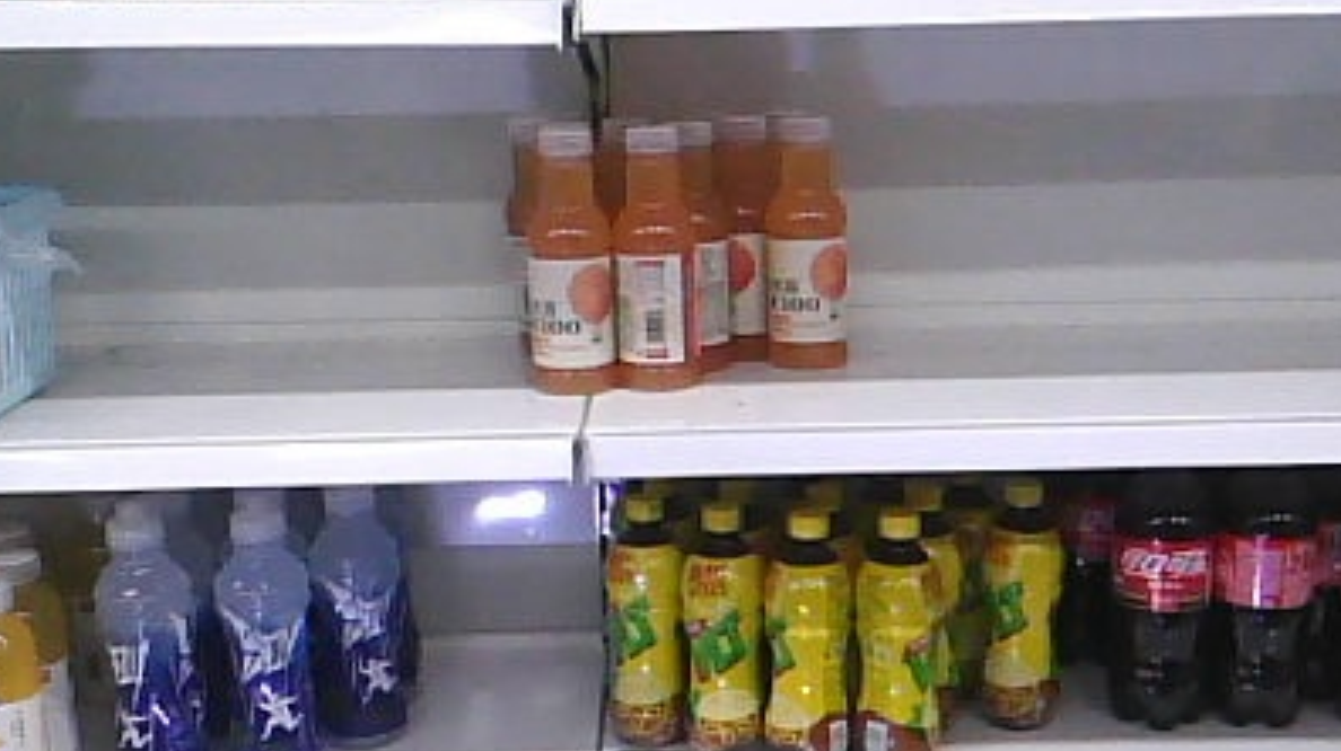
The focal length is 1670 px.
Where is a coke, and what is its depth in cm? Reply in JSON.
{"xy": [1166, 529], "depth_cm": 109.4}
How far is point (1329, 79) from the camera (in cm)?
122.2
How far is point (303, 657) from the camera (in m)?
1.305
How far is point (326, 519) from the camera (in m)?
1.336
